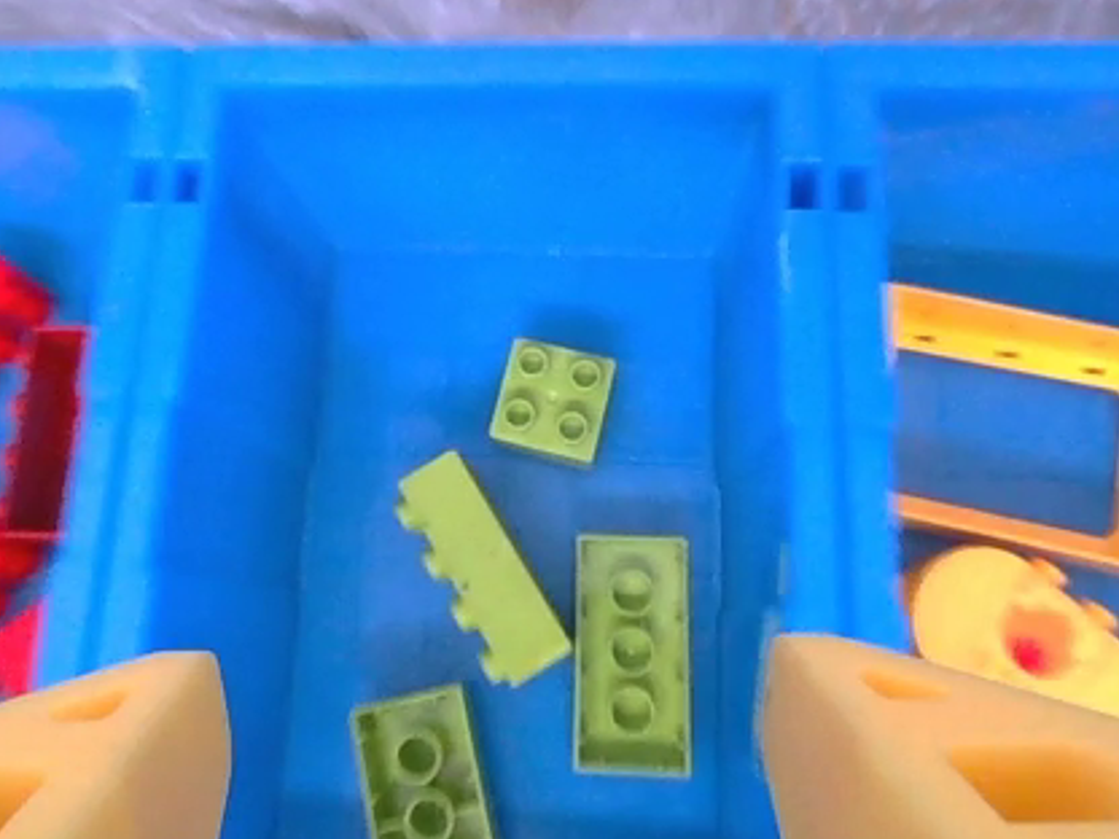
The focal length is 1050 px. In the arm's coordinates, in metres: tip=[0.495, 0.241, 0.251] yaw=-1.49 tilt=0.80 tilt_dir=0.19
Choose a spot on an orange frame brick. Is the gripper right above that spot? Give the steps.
Orange frame brick: pixel (1071, 428)
Going straight down, the gripper lands at: (578, 679)
Offset right in the image ~ 0.150 m
Offset up in the image ~ 0.067 m
Image right, in the arm's axes = (cos(yaw), sin(yaw)) = (cos(-1.49), sin(-1.49)) = (0.081, -0.997)
Image up, in the arm's axes = (-sin(yaw), cos(yaw)) = (0.997, 0.081)
Move = offset right * image right + offset up * image up = 0.150 * (0.081, -0.997) + 0.067 * (0.997, 0.081) = (0.079, -0.144) m
Target = tip + move = (0.495, 0.241) + (0.079, -0.144) = (0.574, 0.097) m
Length of the move = sqrt(0.079**2 + (-0.144)**2) = 0.164 m
Lined up (within 0.02 m)? 0.164 >= 0.02, so no
